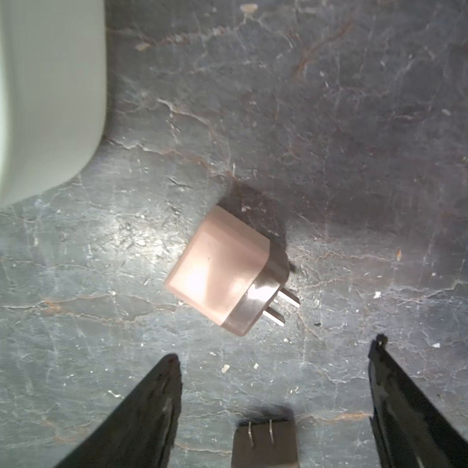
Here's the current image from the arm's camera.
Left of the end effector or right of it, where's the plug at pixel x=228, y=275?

left

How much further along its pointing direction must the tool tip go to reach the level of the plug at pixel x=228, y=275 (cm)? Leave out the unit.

3.3

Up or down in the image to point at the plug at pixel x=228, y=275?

up

